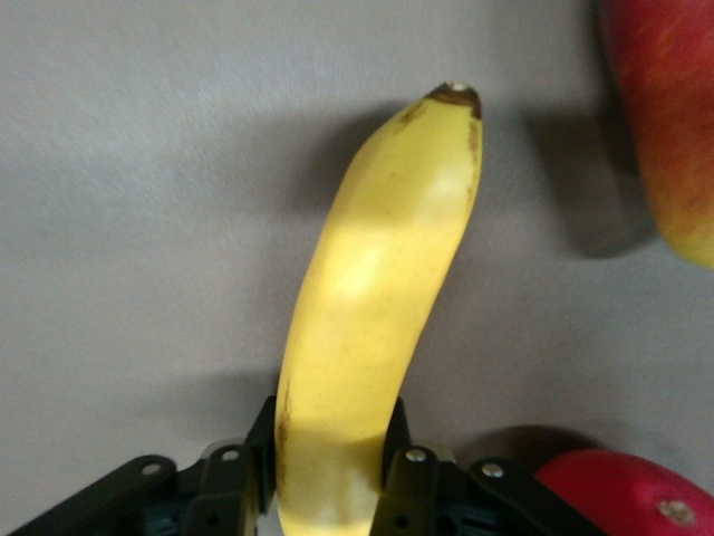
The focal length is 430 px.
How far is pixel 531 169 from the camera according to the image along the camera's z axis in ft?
0.464

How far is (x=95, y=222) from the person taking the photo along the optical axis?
142 millimetres

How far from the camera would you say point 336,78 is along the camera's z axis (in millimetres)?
133

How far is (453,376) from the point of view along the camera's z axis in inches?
6.36

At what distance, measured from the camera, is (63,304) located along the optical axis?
14.9 centimetres

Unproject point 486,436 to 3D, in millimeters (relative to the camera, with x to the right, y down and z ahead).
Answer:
(50, 64, 169)

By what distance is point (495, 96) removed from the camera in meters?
0.135

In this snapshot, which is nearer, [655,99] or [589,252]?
[655,99]

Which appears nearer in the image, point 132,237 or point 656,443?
point 132,237

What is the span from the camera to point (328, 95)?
5.29 inches

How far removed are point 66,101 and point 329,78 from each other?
8.2 cm

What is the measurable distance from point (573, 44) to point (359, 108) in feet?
0.224

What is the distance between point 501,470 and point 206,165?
0.123 m

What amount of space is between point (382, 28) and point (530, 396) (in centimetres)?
13.9

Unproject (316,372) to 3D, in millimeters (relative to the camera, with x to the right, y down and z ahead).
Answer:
(-12, 26, 115)

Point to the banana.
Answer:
[379, 290]

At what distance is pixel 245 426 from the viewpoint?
0.165 metres

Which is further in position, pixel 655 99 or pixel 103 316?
pixel 103 316
